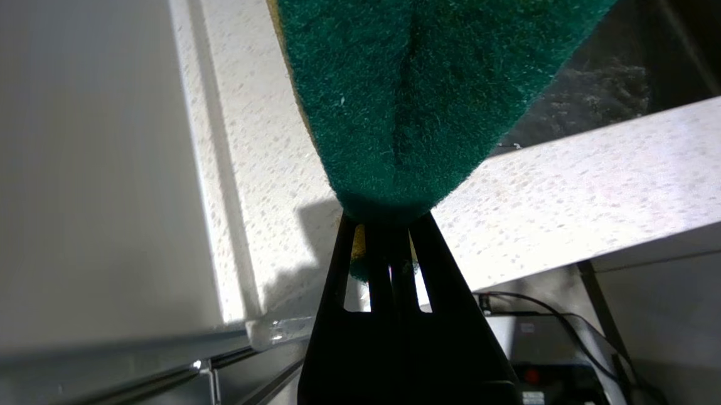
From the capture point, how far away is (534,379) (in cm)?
94.5

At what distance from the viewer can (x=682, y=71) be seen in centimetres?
60.1

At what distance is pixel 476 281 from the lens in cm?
31.7

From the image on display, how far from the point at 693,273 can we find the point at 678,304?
8.5 cm

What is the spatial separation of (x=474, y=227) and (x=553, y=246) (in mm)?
63

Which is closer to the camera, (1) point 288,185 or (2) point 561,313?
(1) point 288,185

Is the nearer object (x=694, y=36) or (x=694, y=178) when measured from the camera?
(x=694, y=178)

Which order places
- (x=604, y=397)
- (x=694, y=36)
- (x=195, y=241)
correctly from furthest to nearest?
(x=604, y=397)
(x=694, y=36)
(x=195, y=241)

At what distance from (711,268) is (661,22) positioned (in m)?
0.42

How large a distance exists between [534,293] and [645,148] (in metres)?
0.73

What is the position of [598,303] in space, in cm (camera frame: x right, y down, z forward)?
(59.0, 25.0, 101.6)

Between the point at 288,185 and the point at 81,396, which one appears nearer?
the point at 81,396

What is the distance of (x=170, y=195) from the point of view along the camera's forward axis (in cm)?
24.5

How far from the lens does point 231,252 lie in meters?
0.28

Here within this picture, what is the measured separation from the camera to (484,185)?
1.118 ft

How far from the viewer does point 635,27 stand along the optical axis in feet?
2.09

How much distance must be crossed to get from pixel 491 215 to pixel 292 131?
0.18 m

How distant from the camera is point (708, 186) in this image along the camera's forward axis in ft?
1.10

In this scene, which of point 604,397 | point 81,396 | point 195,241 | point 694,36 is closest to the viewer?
point 81,396

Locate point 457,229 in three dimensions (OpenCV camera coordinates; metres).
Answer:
(0.078, 0.022, 0.327)

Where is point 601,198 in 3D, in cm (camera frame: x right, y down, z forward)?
(19.6, -0.3, 33.5)

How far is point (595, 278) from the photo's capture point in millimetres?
1031

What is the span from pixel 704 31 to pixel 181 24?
0.70 metres
